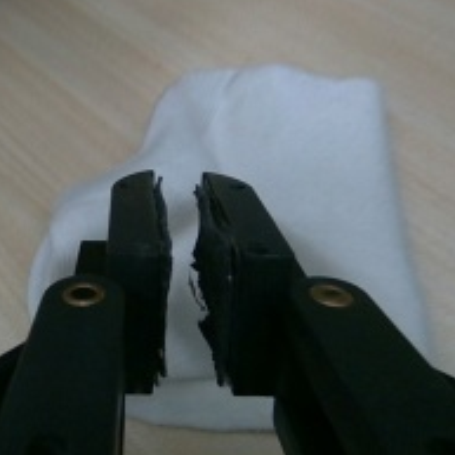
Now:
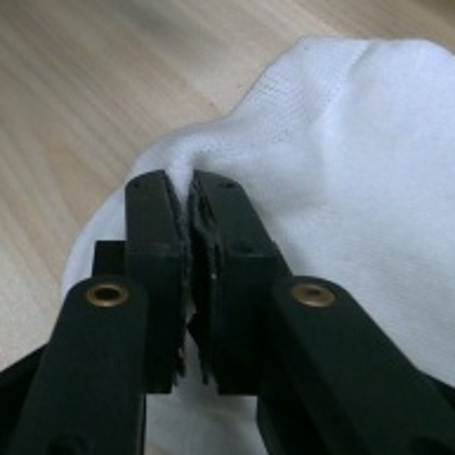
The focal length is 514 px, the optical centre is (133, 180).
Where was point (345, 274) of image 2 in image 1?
hidden
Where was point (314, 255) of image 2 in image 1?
hidden
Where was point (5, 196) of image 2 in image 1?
out of view
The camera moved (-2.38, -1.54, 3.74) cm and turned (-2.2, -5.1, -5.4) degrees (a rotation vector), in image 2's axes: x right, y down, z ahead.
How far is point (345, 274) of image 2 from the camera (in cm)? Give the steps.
Same point in image 1: hidden, so can't triangulate
Depth ≈ 9.0 cm
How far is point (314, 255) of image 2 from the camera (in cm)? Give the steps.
Same point in image 1: hidden, so can't triangulate
Depth ≈ 9.2 cm
